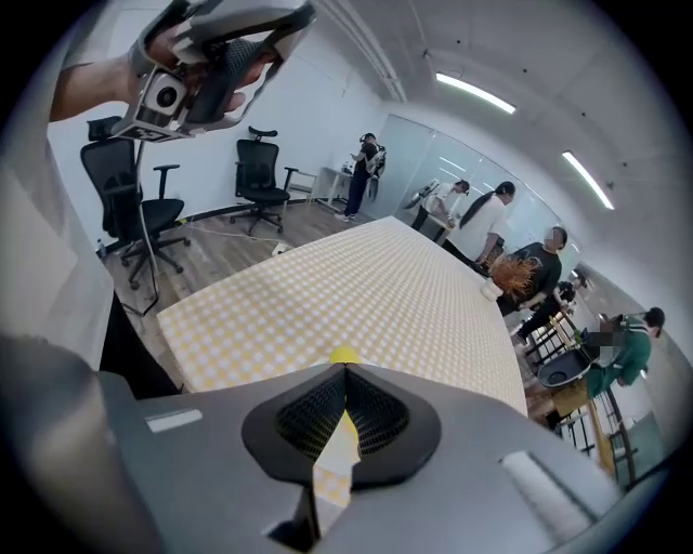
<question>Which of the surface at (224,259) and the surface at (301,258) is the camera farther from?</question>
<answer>The surface at (224,259)</answer>
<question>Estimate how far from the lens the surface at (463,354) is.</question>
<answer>0.33 m</answer>
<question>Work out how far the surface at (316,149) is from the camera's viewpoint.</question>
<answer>2.22 m</answer>
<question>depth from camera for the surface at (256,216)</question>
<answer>1.83 m</answer>
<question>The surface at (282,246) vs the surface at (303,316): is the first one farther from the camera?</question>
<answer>Yes</answer>
